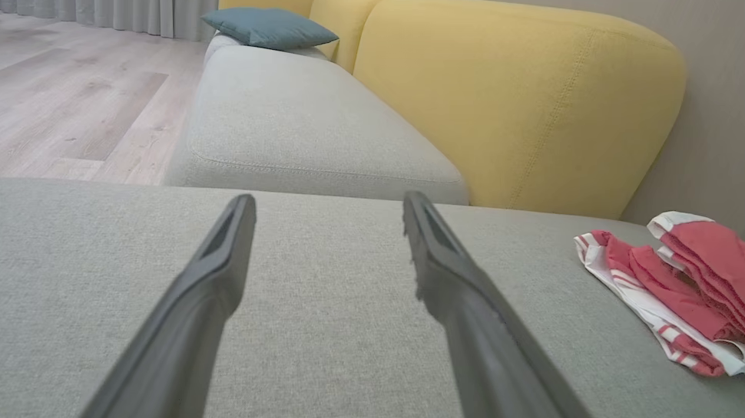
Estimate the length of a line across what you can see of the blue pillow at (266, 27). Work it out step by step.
Physical size ≈ 65.0 cm
Endpoints: (202, 18), (337, 37)
Size in pixels = √((337 - 202)² + (37 - 18)²) = 136 px
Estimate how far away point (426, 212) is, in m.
0.095
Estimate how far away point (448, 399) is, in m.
0.239
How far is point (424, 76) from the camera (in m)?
1.037
